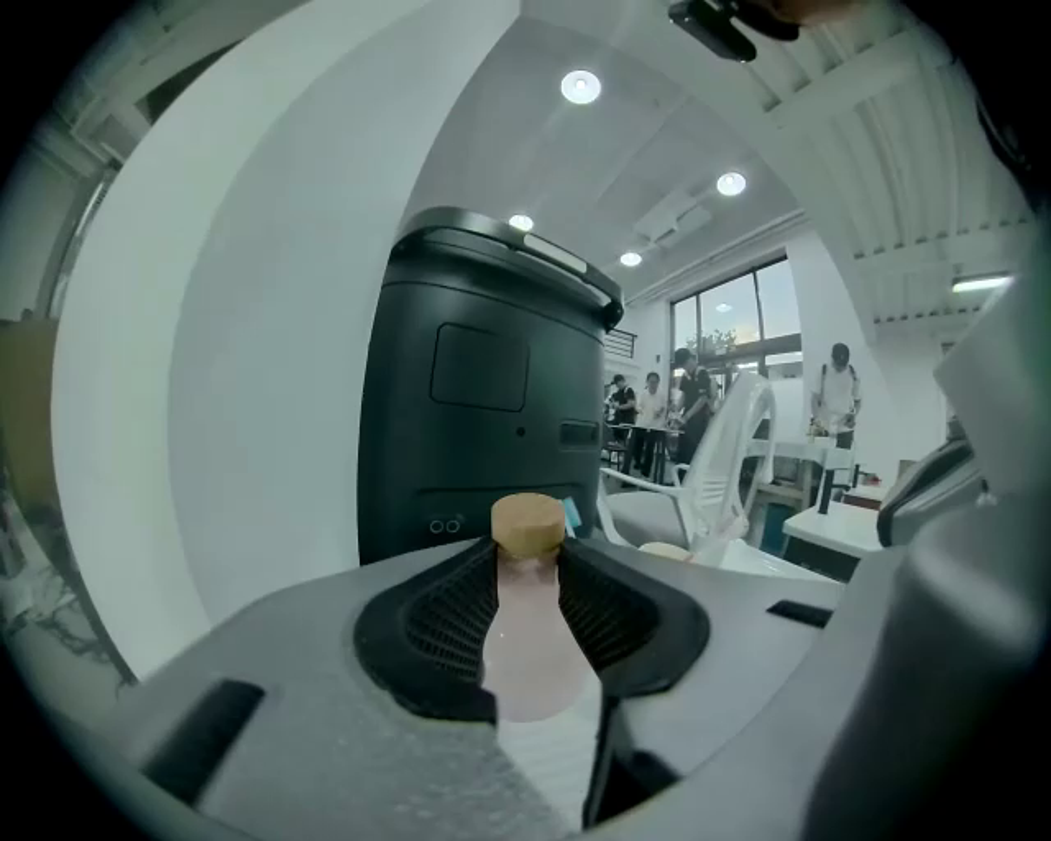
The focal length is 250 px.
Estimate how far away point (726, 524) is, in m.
0.254
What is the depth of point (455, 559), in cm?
8.4
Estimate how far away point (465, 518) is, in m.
0.378
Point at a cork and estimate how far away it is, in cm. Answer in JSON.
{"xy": [529, 521], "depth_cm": 10.1}
